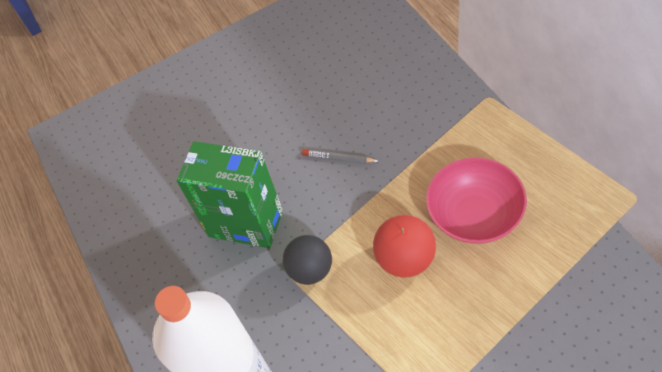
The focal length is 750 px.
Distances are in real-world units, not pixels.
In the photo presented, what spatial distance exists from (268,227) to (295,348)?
0.558 feet

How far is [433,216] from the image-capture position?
3.344 feet

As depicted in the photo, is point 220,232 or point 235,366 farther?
point 220,232

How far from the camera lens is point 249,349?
0.805 m

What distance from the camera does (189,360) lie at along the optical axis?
2.384ft

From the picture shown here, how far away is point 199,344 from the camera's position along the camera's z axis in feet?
2.364

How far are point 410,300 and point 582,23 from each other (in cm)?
58.3

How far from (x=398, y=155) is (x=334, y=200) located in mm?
120

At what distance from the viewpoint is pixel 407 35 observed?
1.238 metres

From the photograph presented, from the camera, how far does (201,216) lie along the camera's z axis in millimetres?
1030

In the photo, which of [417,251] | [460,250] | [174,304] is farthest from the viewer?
[460,250]

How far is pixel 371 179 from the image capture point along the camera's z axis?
3.615 feet

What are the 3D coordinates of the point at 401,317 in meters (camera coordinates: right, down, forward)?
(0.092, 0.172, 0.983)

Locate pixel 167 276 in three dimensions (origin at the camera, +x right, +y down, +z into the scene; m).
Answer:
(-0.232, 0.129, 1.060)

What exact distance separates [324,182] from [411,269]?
0.216m

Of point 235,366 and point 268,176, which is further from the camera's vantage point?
point 268,176

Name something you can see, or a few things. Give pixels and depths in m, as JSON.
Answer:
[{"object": "ball", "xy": [307, 259], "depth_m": 0.974}, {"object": "box", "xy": [231, 193], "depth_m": 0.945}, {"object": "bowl", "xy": [476, 200], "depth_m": 1.055}, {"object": "bottle", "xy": [209, 347], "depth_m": 0.727}]

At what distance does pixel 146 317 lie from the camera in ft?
3.383
